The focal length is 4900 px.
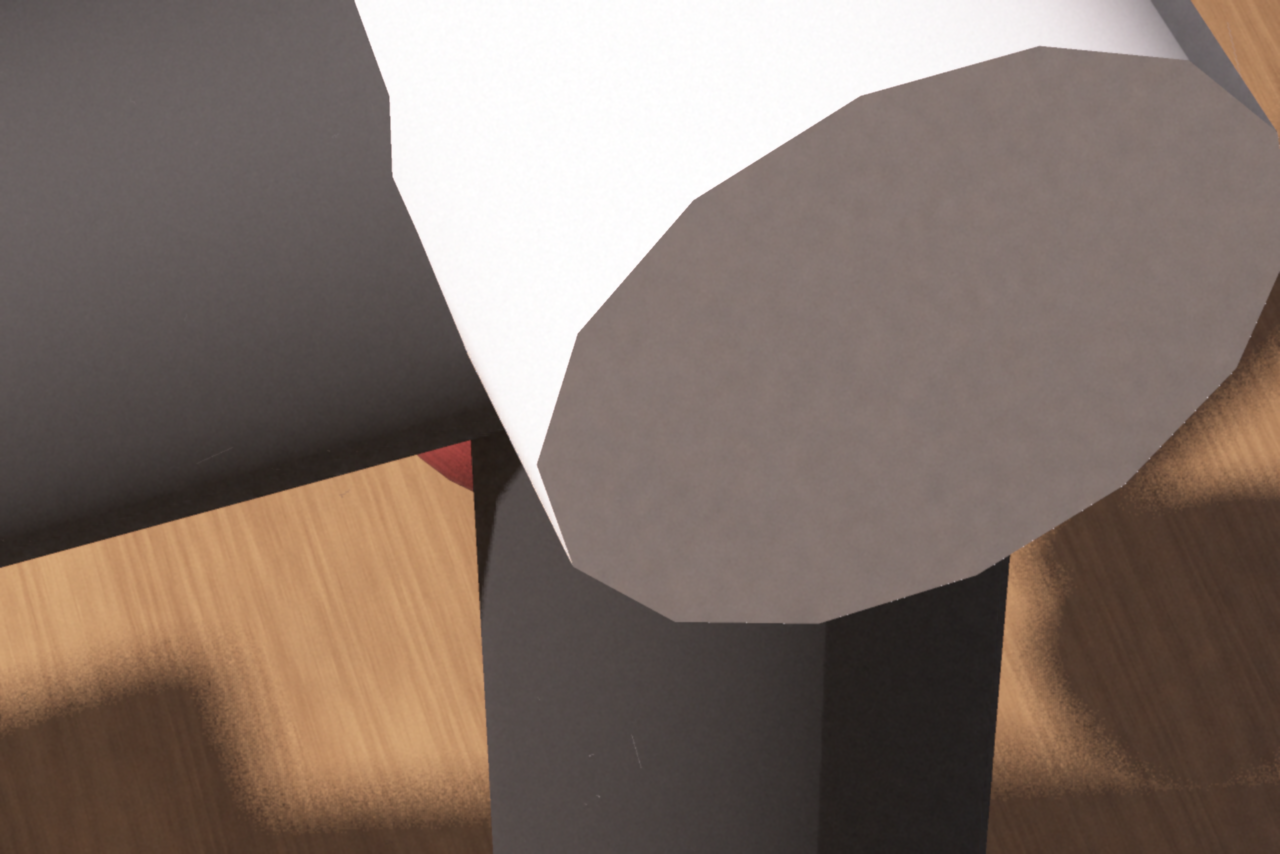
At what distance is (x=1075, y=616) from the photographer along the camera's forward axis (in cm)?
113.5

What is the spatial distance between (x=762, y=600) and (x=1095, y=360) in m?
0.049

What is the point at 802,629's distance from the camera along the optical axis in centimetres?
62.1

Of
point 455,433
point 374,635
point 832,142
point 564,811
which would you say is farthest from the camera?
point 374,635

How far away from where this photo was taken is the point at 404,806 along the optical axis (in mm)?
1099

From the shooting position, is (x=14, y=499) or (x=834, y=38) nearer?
(x=834, y=38)

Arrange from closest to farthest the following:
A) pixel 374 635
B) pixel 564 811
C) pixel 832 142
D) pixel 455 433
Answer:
pixel 832 142
pixel 455 433
pixel 564 811
pixel 374 635

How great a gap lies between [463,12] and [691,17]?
0.034 metres

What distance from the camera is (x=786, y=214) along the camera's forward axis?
1.746ft

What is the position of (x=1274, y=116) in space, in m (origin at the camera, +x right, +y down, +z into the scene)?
(0.160, -0.079, 1.238)

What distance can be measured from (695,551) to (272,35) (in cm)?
8.1

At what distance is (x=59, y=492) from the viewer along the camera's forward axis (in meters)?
0.625

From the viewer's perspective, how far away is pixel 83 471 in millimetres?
619

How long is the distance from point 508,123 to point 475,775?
1.864 ft

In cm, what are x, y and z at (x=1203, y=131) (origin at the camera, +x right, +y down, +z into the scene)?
(6.3, -3.3, 55.0)

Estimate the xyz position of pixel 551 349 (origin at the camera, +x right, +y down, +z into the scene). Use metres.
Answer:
(-0.010, -0.009, 0.540)

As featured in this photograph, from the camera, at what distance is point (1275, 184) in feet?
1.844

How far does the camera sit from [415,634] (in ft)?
3.707

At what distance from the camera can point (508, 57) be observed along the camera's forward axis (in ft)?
1.806

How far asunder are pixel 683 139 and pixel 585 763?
0.147 m

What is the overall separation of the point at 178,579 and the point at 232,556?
1.4 cm

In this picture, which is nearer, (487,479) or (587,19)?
(587,19)
